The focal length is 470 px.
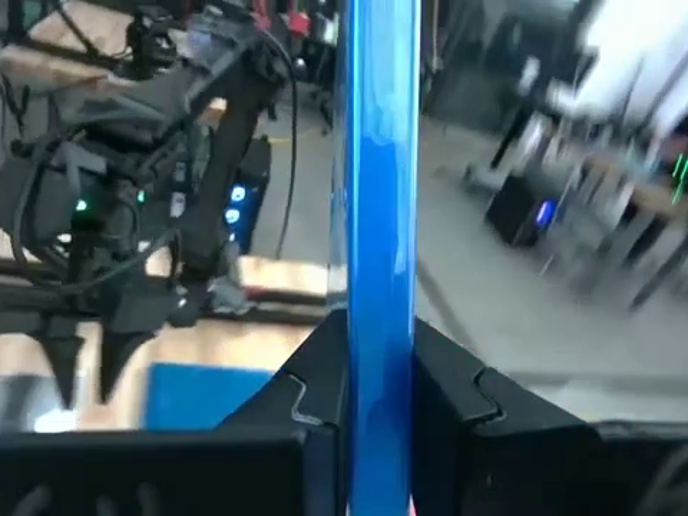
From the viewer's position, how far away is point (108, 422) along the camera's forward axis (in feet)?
1.777

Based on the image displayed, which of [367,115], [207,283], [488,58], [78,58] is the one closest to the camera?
[367,115]

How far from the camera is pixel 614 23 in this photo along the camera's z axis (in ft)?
12.562

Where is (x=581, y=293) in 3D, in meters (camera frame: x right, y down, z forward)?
(1.705, 0.252, 3.378)

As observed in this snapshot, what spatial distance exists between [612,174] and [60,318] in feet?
11.708

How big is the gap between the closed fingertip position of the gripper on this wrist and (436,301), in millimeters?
2585

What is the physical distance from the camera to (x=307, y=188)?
3293mm

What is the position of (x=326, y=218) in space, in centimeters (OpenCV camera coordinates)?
(-11.7, -25.5, 300.5)

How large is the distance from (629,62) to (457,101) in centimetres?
155.6

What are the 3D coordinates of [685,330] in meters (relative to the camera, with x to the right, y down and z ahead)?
(2.484, 0.526, 3.411)

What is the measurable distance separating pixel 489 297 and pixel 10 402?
269.7 centimetres

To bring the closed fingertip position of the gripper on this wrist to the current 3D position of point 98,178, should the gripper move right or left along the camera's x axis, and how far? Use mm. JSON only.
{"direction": "left", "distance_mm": 197}

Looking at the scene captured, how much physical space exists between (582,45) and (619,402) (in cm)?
306.7

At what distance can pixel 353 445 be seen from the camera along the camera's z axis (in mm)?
83

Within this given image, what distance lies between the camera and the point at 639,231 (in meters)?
3.208

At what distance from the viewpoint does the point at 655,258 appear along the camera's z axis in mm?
3519

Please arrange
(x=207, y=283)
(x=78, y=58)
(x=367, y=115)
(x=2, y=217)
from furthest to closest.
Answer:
(x=78, y=58) → (x=207, y=283) → (x=2, y=217) → (x=367, y=115)

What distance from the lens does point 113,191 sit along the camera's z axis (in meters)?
0.374

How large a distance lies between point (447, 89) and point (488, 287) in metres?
2.704

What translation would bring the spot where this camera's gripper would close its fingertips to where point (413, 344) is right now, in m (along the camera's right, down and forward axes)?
(0.004, -0.002, -0.024)

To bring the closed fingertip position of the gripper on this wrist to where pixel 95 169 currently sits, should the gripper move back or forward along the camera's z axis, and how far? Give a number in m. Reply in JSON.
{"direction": "forward", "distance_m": 0.234}

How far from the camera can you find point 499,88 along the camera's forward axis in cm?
461.7

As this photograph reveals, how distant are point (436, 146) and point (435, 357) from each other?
5366 millimetres

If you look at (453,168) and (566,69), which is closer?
(566,69)

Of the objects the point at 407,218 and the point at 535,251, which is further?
the point at 535,251

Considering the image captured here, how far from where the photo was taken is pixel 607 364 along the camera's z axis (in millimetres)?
2691

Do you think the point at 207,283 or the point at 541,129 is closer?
the point at 207,283
